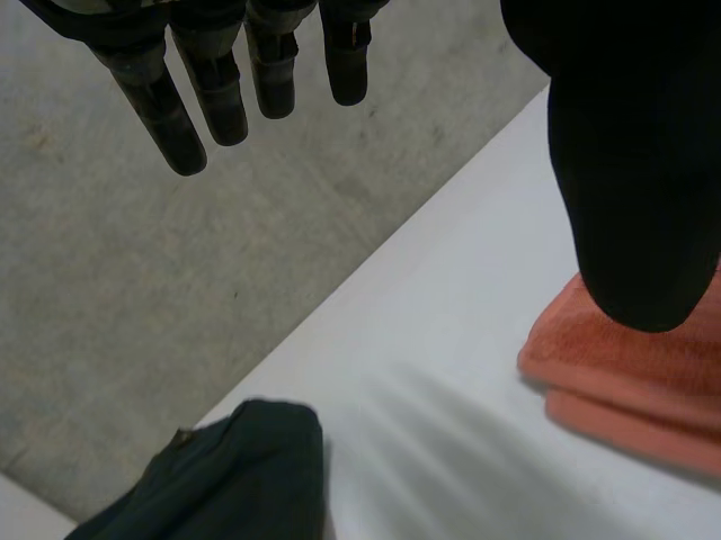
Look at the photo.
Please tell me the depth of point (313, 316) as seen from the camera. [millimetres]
about 671 millimetres
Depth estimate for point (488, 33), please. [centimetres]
about 76.3 centimetres
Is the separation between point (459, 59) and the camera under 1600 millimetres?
yes
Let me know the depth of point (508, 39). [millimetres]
about 779 millimetres
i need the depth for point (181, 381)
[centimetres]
about 62.8 centimetres
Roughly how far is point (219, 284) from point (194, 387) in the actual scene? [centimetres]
about 15.4 centimetres
